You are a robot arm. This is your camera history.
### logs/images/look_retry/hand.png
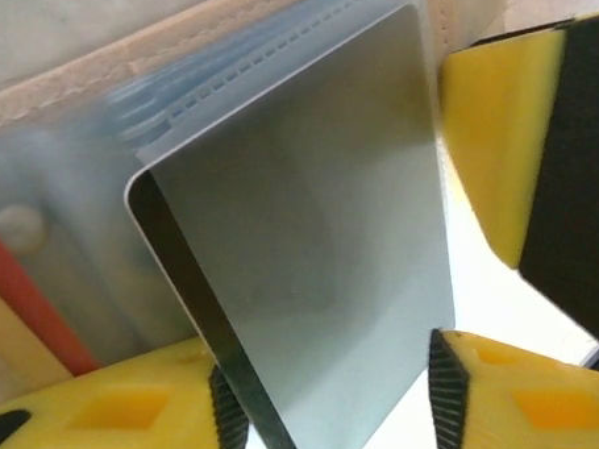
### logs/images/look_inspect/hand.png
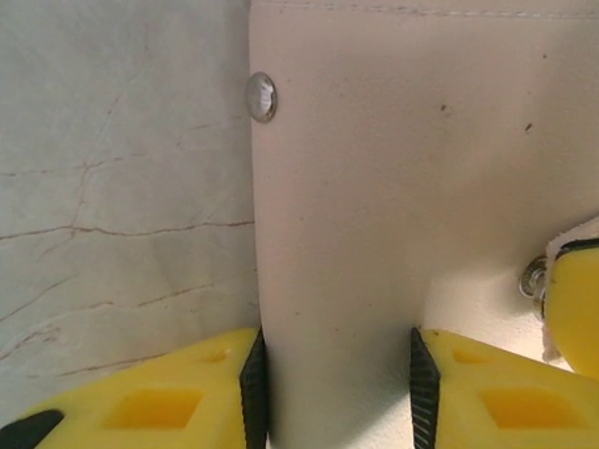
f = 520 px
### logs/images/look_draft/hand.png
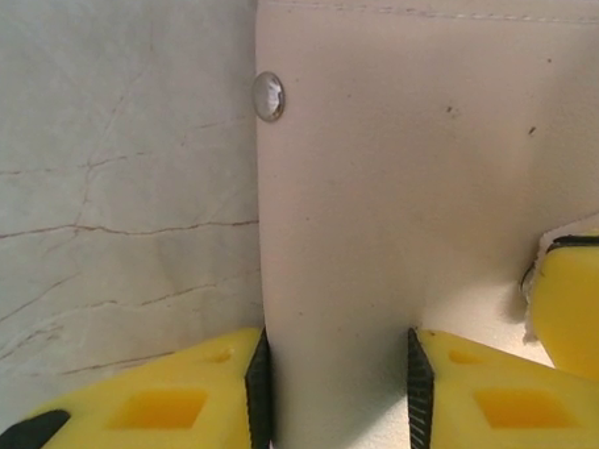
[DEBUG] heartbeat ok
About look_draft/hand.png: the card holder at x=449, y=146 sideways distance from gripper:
1.6 centimeters to the right
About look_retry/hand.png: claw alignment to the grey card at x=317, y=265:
0.4 centimeters to the left; 1.7 centimeters up
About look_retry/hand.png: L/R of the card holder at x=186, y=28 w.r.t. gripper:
left
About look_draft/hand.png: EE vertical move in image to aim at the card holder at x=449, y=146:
up
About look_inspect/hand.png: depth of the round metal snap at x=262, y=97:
7.0 centimeters
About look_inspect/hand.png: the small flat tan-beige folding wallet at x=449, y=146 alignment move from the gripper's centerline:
1.6 centimeters to the right; 4.1 centimeters up
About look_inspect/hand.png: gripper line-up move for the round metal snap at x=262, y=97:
1.1 centimeters to the left; 4.9 centimeters up
